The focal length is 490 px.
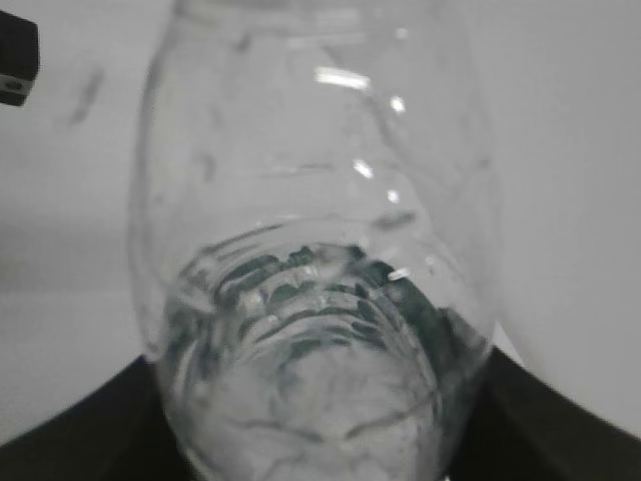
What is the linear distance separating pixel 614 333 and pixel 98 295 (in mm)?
378

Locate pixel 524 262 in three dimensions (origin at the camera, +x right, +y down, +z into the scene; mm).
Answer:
(184, 36, 450)

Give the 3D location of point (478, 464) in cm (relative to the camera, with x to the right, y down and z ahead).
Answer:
(2.7, 4.2, 8.5)

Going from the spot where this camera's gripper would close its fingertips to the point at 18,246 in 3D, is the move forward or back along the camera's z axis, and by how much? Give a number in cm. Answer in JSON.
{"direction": "forward", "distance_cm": 13.0}

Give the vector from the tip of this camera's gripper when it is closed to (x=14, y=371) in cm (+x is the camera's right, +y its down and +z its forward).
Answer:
(-13.2, 3.9, 9.3)

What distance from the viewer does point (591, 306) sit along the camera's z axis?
40.8 cm

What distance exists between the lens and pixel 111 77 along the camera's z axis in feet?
1.19

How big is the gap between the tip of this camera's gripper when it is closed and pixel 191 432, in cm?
3.8

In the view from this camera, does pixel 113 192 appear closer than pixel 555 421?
No

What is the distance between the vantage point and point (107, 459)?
0.06m

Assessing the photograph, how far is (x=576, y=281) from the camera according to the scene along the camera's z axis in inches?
16.42

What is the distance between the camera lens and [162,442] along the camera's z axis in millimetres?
80

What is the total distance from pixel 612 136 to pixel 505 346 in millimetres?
202

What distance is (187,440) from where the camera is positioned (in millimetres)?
95

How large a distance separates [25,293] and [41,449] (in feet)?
0.67

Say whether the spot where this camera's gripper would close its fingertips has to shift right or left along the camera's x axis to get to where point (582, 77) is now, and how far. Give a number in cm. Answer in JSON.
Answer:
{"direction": "right", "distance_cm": 21.4}

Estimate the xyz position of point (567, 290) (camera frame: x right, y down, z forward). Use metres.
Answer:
(0.209, 0.058, 0.423)

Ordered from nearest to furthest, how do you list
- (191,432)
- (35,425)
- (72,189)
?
1. (191,432)
2. (35,425)
3. (72,189)

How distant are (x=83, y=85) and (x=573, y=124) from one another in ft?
1.26

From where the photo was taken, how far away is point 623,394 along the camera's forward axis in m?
0.39

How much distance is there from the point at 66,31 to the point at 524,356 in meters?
0.46

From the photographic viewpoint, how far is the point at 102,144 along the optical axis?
324mm

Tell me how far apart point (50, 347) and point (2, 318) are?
2.5 centimetres

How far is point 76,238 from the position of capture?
10.75 inches

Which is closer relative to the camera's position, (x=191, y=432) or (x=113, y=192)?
(x=191, y=432)

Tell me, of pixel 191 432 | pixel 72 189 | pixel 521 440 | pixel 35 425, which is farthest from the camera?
pixel 72 189

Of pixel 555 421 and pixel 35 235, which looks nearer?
pixel 555 421
